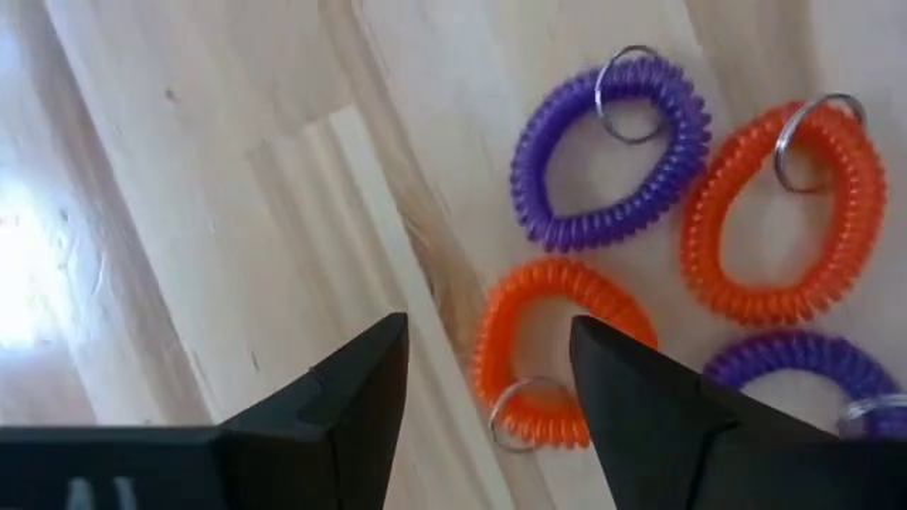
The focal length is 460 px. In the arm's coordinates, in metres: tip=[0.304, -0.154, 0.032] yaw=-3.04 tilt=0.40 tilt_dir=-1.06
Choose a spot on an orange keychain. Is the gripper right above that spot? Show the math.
Orange keychain: pixel (553, 347)
Going straight down, the gripper lands at: (506, 326)
Gap right in the picture ≈ 0.013 m
Gap up in the picture ≈ -0.006 m
Picture right, in the arm's axes = (cos(yaw), sin(yaw)) = (cos(-3.04), sin(-3.04)) = (-0.995, -0.101)
Picture up, in the arm's axes = (-sin(yaw), cos(yaw)) = (0.101, -0.995)
Move = gap right * picture right + gap up * picture up = 0.013 * (-0.995, -0.101) + (-0.006) * (0.101, -0.995) = (-0.014, 0.005) m
Target = tip + move = (0.304, -0.154) + (-0.014, 0.005) = (0.290, -0.149) m
Length of the move = sqrt((-0.014)^2 + 0.005^2) = 0.015 m
Lined up (within 0.02 m)? 0.015 < 0.02, so yes
